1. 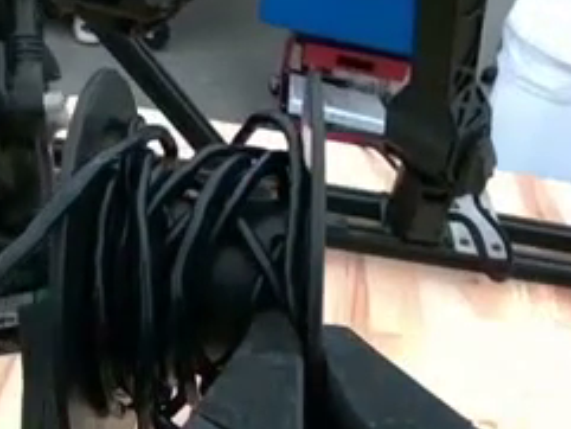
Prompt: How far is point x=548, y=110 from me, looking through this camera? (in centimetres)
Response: 179

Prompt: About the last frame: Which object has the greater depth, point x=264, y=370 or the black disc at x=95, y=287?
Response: black disc at x=95, y=287

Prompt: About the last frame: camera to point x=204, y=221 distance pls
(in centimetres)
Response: 12

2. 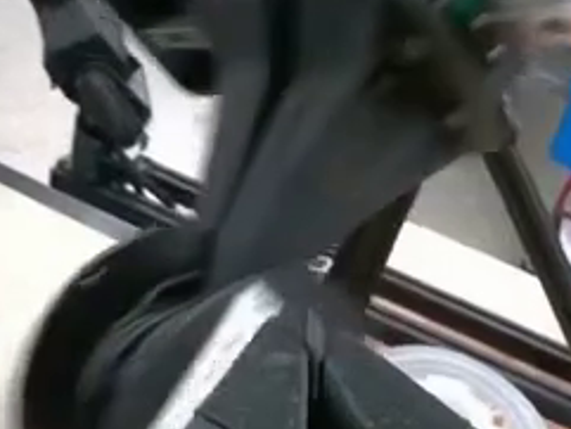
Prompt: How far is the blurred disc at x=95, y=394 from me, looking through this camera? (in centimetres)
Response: 15

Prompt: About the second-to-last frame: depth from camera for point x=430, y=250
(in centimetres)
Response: 70

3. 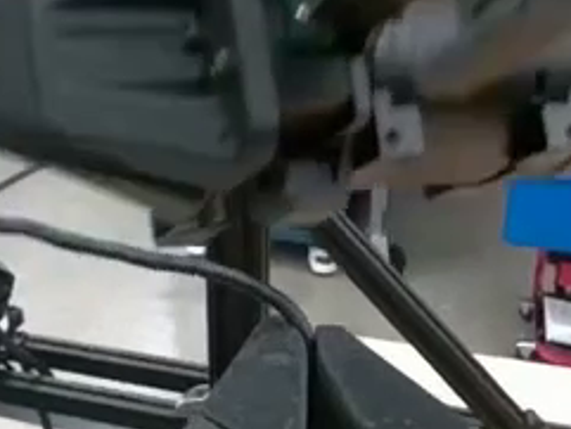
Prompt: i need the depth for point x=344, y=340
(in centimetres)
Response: 10

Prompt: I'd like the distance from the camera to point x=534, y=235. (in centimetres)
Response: 193

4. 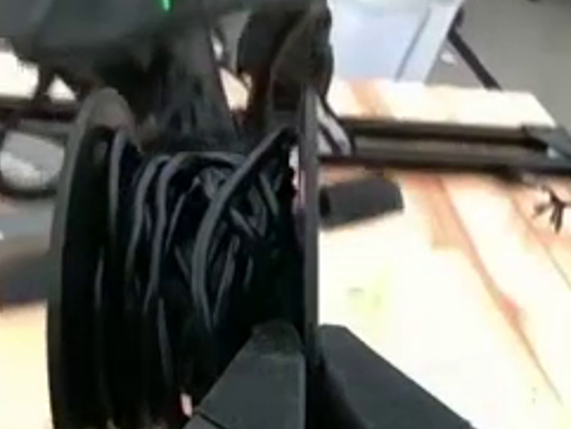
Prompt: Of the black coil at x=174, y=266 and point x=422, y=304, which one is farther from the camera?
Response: point x=422, y=304

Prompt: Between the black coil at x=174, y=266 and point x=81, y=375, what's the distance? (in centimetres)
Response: 2

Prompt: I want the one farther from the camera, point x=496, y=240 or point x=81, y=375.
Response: point x=496, y=240

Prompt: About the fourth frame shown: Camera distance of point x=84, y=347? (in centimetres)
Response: 11

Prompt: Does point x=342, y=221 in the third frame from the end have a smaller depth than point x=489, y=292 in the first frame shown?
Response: Yes.

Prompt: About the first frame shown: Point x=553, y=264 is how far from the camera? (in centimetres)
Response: 71

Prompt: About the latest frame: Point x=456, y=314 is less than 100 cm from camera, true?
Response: Yes.

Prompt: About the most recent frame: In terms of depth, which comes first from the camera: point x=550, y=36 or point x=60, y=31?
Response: point x=60, y=31

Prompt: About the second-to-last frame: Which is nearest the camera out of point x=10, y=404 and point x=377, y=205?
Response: point x=10, y=404

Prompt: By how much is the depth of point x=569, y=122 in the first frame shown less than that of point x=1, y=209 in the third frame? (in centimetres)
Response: 122

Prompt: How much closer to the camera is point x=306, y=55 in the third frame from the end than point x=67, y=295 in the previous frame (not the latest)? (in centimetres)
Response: 220

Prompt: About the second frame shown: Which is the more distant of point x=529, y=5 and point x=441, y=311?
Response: point x=441, y=311

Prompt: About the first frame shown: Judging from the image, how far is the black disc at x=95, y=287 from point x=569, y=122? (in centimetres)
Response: 184

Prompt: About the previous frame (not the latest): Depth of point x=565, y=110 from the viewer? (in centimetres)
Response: 17

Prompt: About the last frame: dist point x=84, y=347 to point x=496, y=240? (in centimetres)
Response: 71

